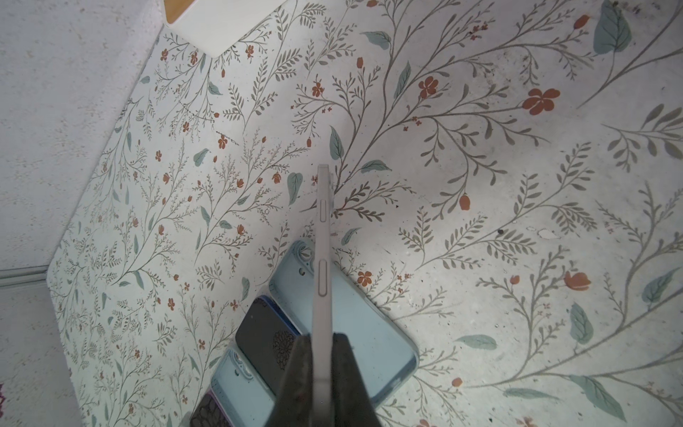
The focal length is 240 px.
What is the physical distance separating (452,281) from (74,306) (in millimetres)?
717

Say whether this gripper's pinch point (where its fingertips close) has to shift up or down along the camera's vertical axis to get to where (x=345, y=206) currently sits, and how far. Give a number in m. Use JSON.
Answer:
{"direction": "up", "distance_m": 0.055}

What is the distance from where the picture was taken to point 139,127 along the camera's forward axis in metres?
0.40

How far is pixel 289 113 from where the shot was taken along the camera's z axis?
0.26m

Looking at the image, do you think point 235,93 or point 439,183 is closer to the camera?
point 439,183

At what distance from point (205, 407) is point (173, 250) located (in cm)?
19.9

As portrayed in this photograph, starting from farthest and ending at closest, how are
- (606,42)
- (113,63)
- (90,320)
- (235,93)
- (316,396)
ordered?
(90,320) → (113,63) → (235,93) → (606,42) → (316,396)

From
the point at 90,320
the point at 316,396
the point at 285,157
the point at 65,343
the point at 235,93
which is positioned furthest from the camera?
the point at 65,343

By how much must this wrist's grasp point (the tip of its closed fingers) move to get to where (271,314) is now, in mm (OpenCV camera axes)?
(-53, 53, 164)

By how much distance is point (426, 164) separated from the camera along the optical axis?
0.654 ft

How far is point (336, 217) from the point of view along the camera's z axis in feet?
0.77

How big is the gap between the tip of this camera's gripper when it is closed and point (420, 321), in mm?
139

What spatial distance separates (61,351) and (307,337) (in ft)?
2.71

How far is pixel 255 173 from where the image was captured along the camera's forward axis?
285mm

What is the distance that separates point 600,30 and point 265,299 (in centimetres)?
33.1

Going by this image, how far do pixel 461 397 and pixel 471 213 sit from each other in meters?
0.13

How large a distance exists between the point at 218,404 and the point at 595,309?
0.37m

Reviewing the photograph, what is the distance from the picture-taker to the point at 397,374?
20.6 cm

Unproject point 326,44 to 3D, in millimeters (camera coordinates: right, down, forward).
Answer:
(5, -161, 245)

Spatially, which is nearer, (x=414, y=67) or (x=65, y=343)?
(x=414, y=67)

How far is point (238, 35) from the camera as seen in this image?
0.965ft

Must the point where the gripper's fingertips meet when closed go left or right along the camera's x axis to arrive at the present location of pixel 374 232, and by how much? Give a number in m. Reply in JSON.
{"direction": "right", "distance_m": 0.049}

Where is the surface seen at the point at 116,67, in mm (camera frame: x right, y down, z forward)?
(-360, -239, 422)

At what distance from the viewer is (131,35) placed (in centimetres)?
40.4

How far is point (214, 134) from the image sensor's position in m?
0.32

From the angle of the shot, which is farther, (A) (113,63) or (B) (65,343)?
(B) (65,343)

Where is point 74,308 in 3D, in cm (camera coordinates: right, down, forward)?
(-51.9, 19.2, 50.5)
